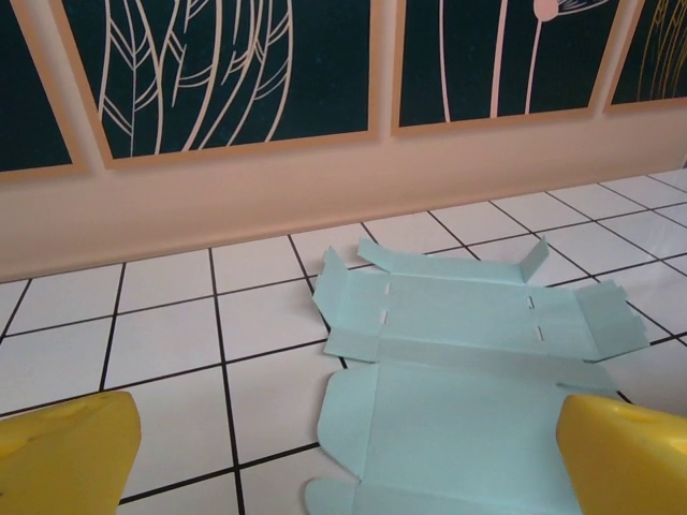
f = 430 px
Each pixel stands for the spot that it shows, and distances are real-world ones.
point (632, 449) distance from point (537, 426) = 27.7 centimeters
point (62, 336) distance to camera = 40.2 centimeters
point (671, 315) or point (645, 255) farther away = point (645, 255)
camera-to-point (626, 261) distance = 49.0 centimeters
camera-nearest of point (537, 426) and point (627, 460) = point (627, 460)
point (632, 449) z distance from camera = 7.1 centimeters
